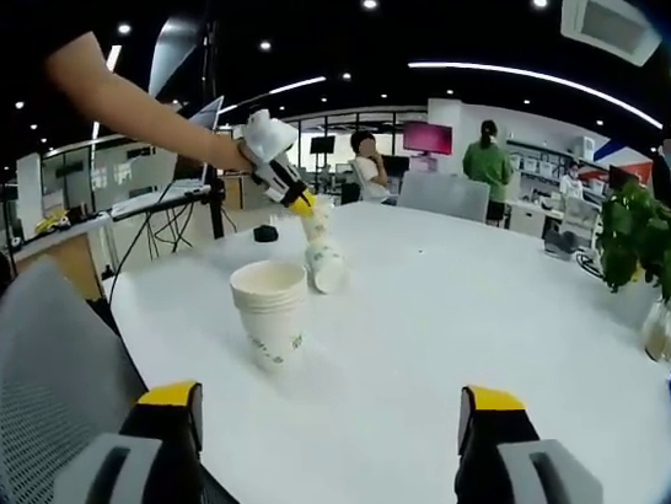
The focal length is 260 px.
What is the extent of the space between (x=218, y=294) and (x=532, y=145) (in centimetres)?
545.2

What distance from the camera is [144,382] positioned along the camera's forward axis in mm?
203

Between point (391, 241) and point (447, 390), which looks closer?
point (447, 390)

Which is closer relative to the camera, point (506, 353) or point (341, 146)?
point (506, 353)

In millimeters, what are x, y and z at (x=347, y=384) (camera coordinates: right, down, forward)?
(13, 134, 240)

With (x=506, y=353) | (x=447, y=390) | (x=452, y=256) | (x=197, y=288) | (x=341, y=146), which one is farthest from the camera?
(x=341, y=146)

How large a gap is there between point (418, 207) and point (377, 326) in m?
0.98

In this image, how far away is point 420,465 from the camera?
14.7cm

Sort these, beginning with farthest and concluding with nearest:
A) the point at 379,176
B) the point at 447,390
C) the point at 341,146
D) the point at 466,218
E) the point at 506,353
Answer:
the point at 341,146 > the point at 379,176 > the point at 466,218 > the point at 506,353 > the point at 447,390

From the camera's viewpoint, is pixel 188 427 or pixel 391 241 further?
pixel 391 241

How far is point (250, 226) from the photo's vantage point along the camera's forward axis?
3.68 m

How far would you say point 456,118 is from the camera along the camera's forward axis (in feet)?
13.60

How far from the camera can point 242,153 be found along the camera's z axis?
375 mm

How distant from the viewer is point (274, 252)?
0.60 m

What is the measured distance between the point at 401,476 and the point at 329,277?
12.06 inches

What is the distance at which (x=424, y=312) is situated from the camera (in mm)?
369

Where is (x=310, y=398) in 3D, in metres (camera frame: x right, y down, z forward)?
(-0.024, 0.141, 0.220)

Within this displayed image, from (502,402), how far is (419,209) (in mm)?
1204

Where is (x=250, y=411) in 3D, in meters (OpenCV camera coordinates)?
(-0.079, 0.148, 0.199)

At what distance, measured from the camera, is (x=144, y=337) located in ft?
0.90

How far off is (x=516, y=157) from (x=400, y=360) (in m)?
5.02

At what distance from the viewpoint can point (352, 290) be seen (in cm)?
43.4

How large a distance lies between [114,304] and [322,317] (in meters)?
0.39
